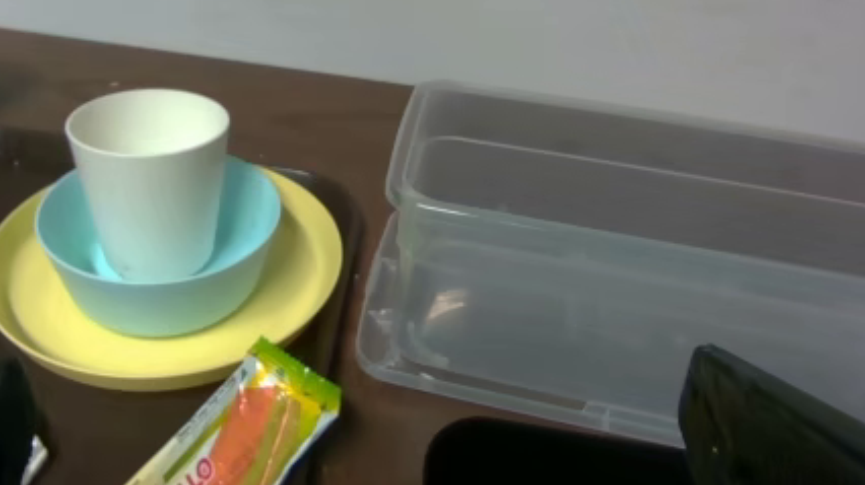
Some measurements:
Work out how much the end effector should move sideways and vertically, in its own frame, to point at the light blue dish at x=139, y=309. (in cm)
left by 9.3 cm, down by 11.1 cm
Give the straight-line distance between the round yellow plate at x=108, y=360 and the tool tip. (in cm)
23.9 cm
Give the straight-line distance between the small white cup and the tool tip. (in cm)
27.5 cm
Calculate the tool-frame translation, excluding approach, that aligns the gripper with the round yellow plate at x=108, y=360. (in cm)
left by 10.9 cm, down by 13.4 cm
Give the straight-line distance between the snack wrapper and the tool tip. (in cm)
17.7 cm
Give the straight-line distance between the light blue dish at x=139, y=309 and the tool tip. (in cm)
22.5 cm
